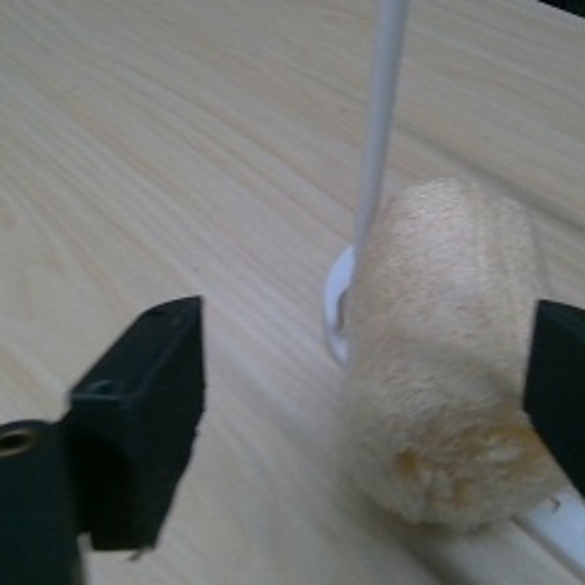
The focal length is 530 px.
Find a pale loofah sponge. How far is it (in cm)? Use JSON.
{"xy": [452, 464], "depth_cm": 13.5}
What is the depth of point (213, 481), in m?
0.17
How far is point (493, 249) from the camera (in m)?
0.14
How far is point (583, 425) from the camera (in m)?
0.08
